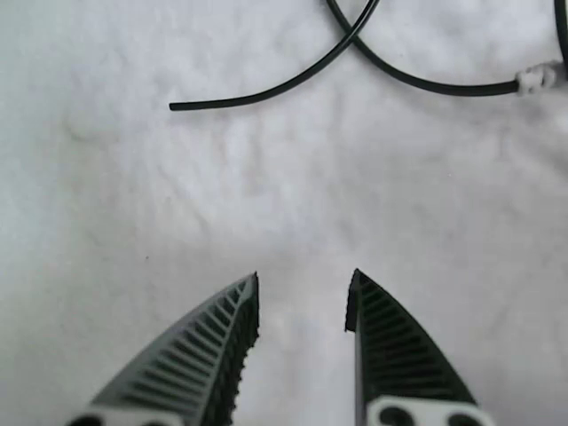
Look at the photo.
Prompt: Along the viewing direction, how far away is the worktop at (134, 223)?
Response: 152 millimeters

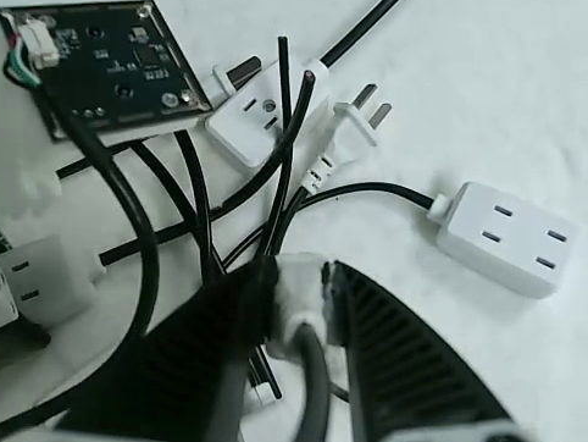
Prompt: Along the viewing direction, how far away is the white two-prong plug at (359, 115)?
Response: 218 millimeters

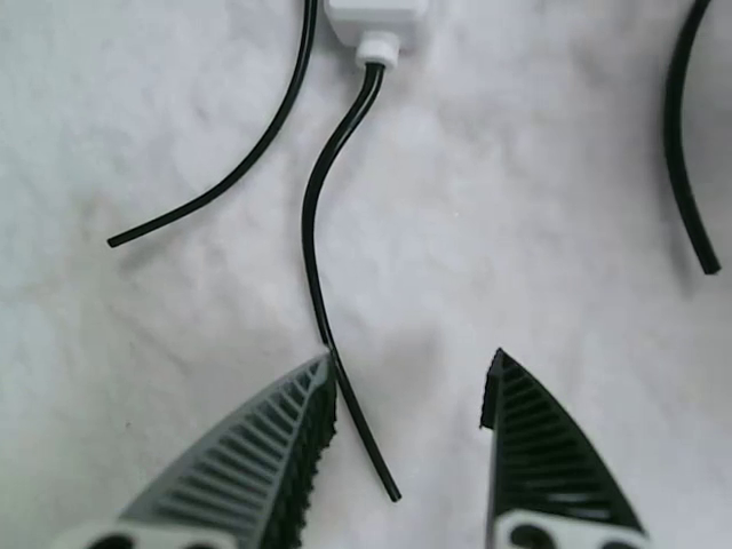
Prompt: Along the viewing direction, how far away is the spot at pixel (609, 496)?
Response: 84 millimeters

